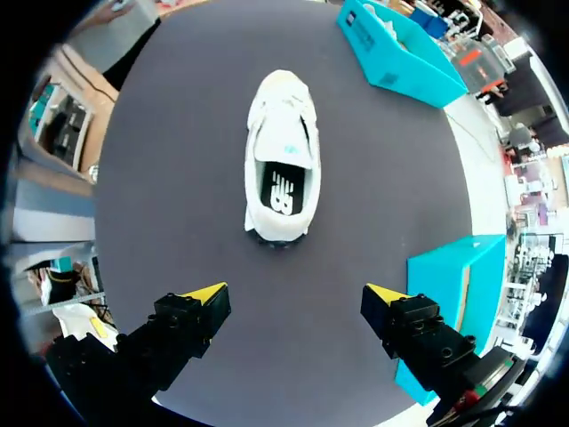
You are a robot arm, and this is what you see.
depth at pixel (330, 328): 29 centimeters
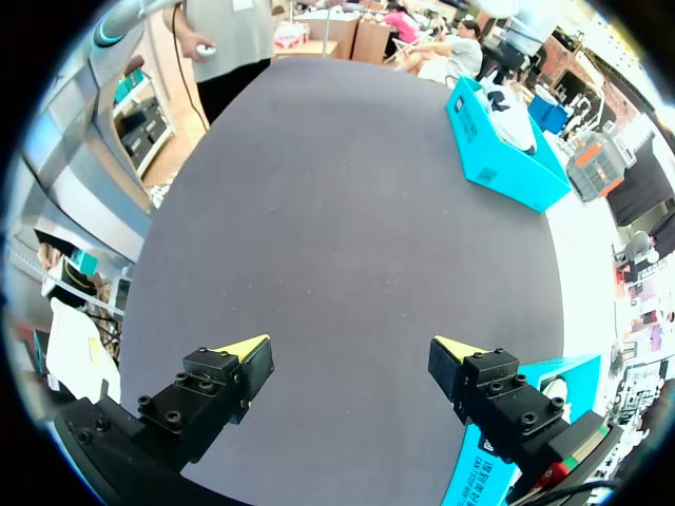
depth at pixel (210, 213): 33 centimeters
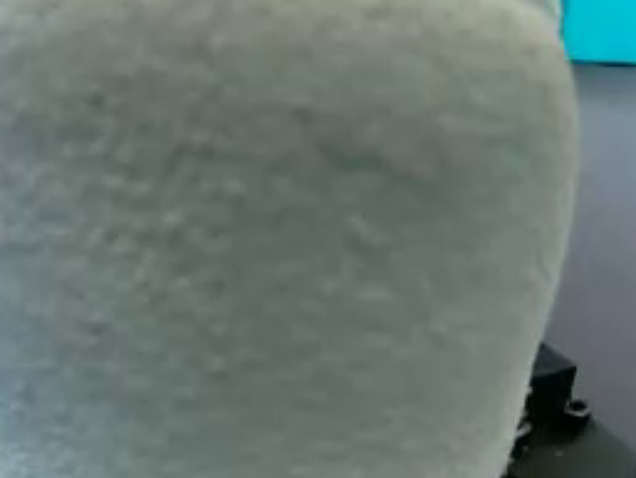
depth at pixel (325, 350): 4 centimeters
